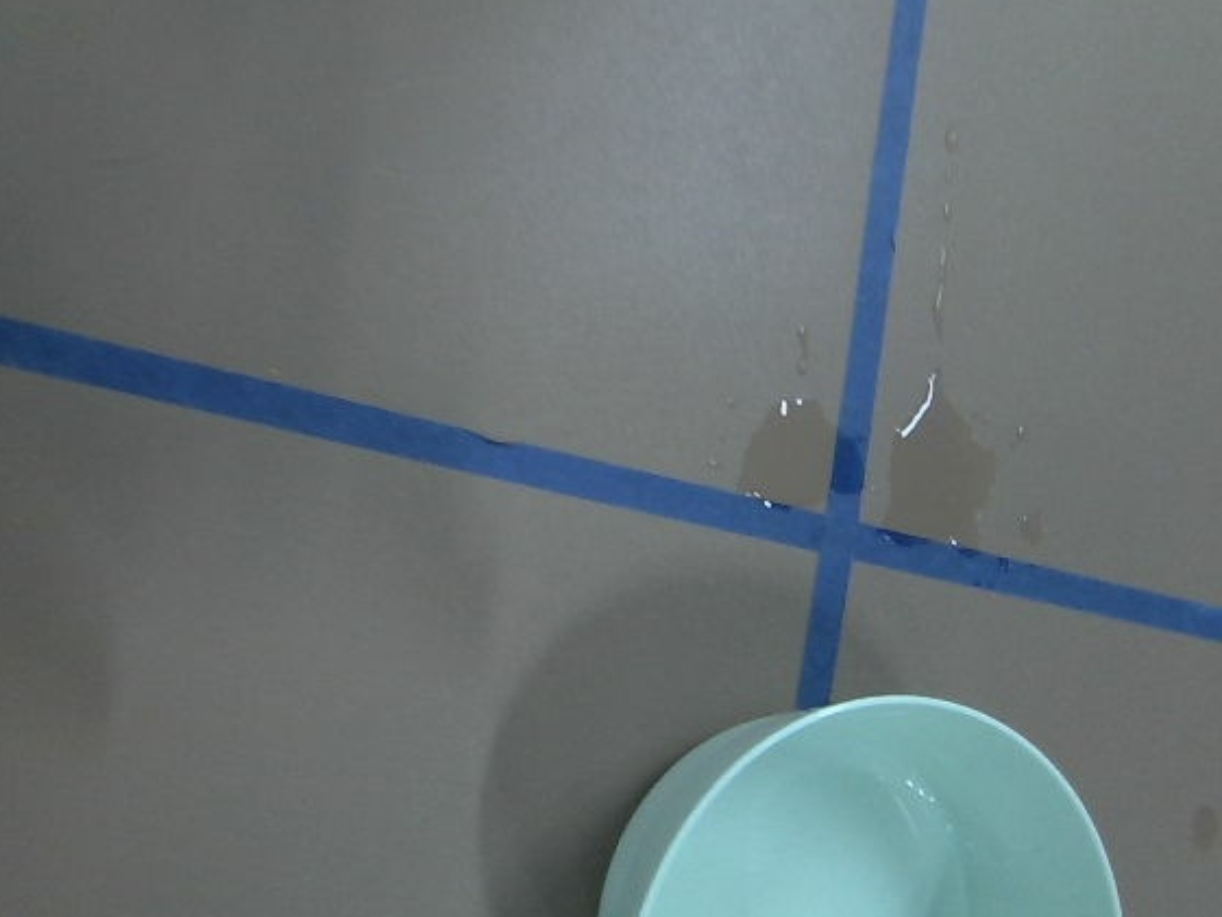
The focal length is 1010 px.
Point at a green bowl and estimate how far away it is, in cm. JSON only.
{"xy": [881, 848], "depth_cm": 25.1}
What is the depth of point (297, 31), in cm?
23.3
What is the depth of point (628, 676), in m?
0.243
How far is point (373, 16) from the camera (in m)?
0.238
